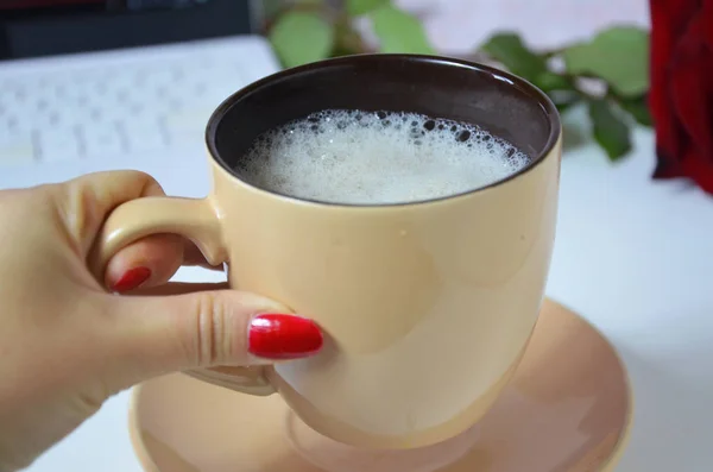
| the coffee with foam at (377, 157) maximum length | 8 centimeters |
